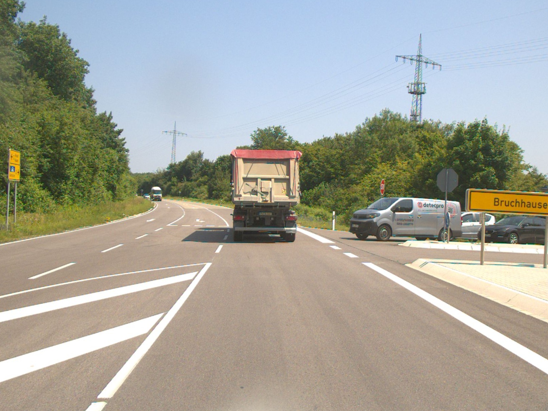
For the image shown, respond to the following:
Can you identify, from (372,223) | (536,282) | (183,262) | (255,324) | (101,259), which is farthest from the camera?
(372,223)

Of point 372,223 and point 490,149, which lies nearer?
point 372,223

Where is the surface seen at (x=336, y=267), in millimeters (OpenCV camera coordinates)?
(1466, 1390, 13486)

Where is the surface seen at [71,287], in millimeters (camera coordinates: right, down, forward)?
(-3589, 1388, 10299)

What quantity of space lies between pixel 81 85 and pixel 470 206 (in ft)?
188

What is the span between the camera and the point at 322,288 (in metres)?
10.3

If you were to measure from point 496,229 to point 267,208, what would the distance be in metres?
12.2

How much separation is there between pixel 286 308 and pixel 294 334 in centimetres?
158

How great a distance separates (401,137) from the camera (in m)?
58.1

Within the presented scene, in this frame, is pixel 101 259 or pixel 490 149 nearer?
pixel 101 259

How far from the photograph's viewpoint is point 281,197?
21020 millimetres

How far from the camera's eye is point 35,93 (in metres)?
45.1

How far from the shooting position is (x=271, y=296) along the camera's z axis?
941 cm

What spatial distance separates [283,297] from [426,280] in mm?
3516

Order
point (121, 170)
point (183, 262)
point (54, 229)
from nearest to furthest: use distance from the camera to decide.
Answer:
point (183, 262) → point (54, 229) → point (121, 170)

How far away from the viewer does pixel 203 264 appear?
14.1 m

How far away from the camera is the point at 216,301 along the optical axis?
8.89m

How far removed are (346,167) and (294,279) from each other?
205 feet

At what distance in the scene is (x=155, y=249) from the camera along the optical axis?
18.5 meters

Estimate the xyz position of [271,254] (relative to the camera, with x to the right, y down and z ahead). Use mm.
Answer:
(-76, 1374, 17136)

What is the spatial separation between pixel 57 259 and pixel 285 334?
1033cm

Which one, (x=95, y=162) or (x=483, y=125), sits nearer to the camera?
(x=483, y=125)

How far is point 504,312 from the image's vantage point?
319 inches
